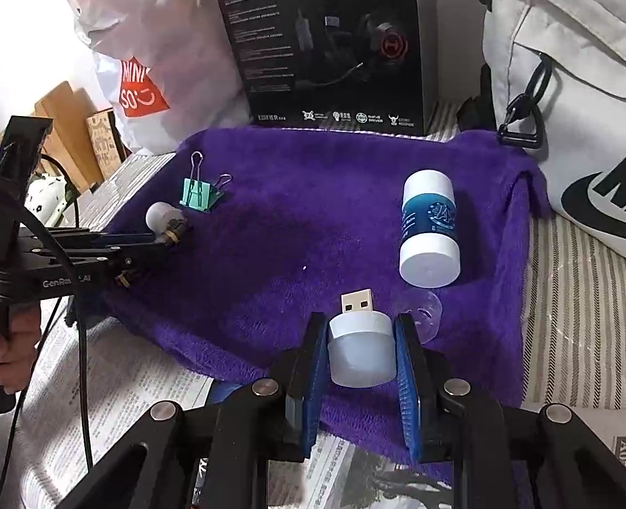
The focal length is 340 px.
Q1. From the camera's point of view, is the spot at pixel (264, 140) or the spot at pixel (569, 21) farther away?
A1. My answer is the spot at pixel (264, 140).

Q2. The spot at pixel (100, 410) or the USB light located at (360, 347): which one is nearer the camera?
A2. Should be the USB light located at (360, 347).

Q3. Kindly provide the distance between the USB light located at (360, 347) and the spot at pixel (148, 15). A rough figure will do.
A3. 0.36 m

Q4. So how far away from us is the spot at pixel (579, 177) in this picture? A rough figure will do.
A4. Maybe 0.16 m.

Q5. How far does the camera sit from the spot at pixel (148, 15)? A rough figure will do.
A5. Around 0.25 m.

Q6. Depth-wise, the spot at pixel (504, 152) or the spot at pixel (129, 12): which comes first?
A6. The spot at pixel (504, 152) is the nearer one.

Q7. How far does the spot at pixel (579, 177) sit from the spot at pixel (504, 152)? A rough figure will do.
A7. I get 0.06 m.

